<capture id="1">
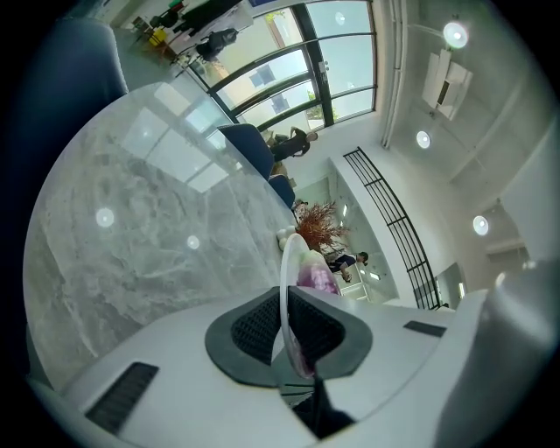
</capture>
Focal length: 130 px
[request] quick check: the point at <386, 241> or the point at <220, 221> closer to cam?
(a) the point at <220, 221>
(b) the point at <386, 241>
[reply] a
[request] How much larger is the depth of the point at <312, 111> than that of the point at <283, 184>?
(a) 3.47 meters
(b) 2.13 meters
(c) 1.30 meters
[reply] b
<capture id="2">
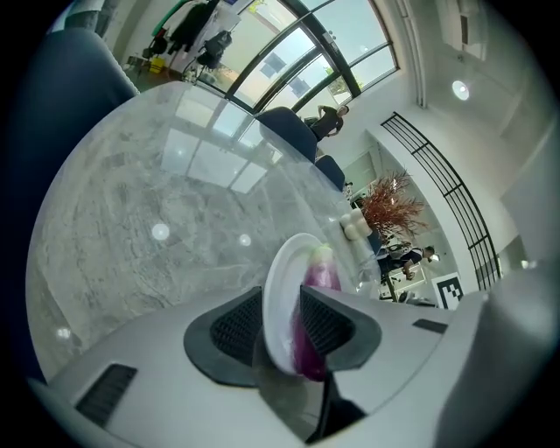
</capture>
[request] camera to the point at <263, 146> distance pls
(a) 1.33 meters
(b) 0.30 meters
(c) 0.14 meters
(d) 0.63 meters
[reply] b
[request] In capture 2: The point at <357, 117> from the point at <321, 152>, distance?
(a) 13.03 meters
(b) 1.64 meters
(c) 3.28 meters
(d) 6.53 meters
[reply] b
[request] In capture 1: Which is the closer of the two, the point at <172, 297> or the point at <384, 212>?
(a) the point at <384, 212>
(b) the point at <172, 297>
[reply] b
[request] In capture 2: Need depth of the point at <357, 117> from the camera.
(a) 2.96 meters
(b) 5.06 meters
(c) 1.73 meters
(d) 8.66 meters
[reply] a
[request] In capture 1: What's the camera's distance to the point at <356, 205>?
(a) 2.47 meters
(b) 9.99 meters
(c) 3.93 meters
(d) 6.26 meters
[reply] c
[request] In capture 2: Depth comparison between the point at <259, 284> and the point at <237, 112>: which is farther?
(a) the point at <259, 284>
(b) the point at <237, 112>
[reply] b
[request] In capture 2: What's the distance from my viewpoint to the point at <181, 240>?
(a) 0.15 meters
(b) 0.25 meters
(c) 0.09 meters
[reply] c
